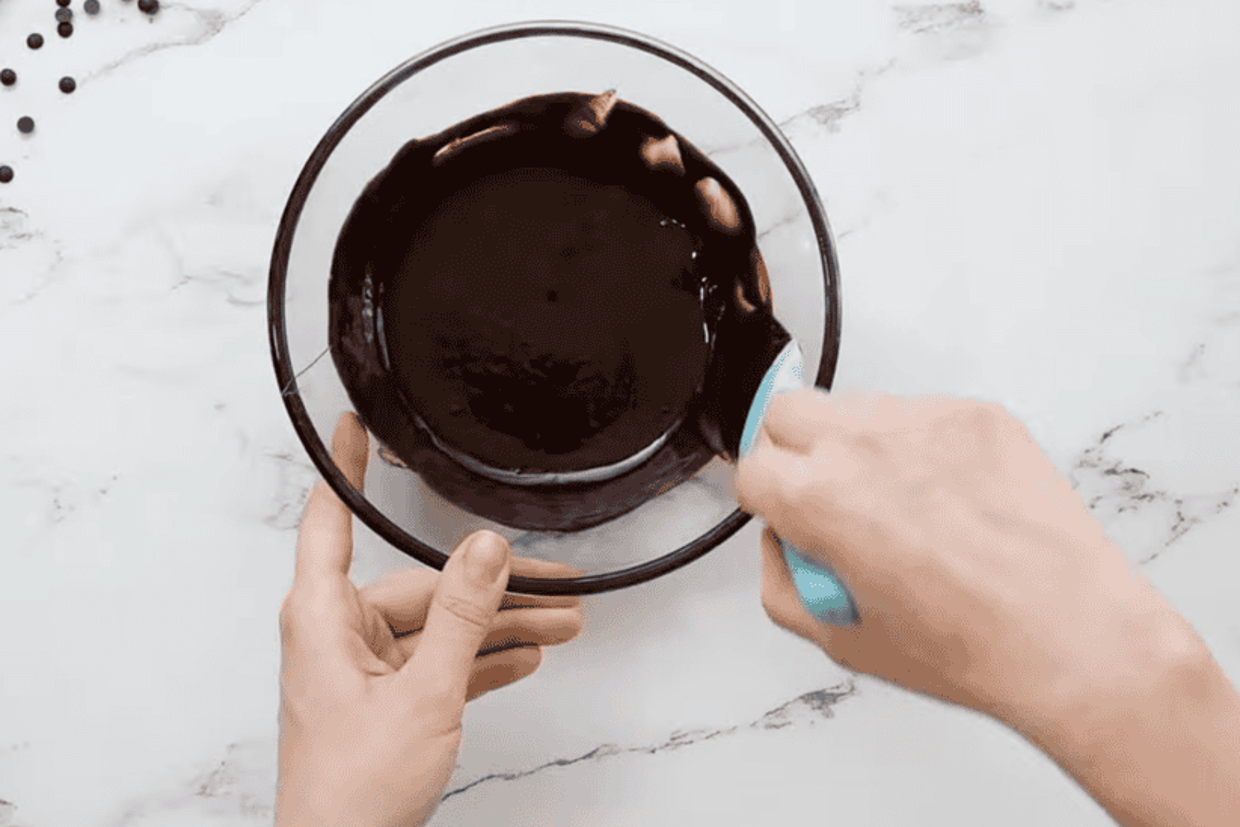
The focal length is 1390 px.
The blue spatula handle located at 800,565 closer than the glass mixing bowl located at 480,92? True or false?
true

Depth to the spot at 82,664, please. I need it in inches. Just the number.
21.2

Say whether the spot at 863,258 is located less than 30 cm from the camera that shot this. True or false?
false

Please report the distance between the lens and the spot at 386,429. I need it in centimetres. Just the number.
47.8

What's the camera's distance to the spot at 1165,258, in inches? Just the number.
21.3

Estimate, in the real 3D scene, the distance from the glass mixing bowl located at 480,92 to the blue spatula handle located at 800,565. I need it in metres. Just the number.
0.192

